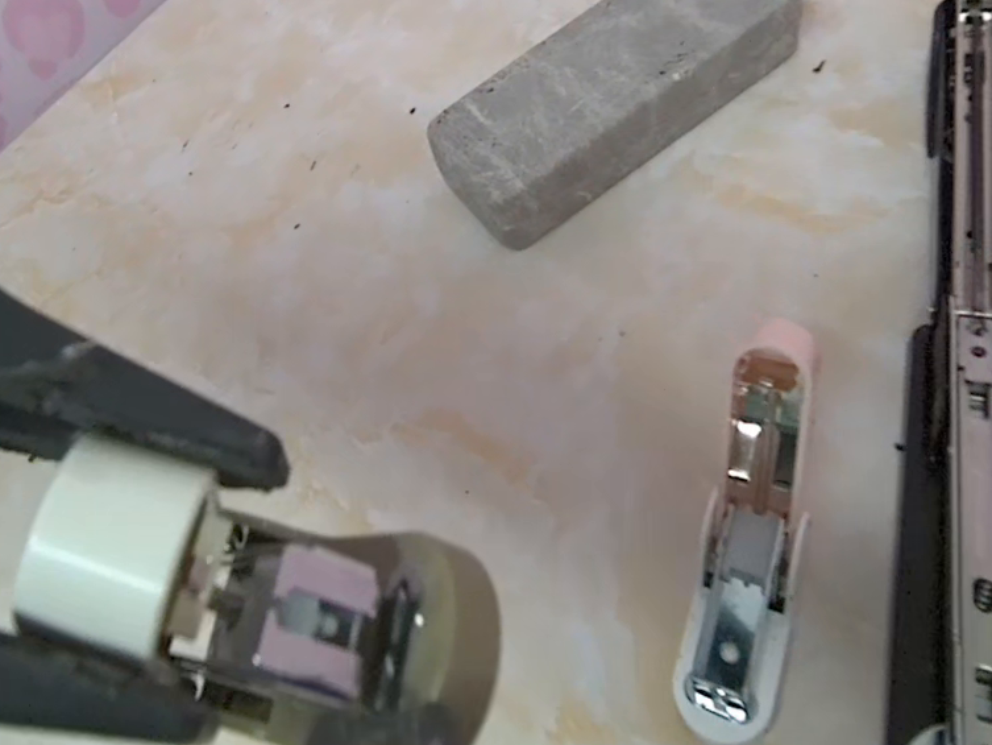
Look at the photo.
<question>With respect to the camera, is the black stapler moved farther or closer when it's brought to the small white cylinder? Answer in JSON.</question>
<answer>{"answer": "closer"}</answer>
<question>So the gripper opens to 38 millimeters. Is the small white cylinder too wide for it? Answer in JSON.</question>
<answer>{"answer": false}</answer>
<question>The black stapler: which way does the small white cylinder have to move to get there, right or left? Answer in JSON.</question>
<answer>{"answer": "right"}</answer>
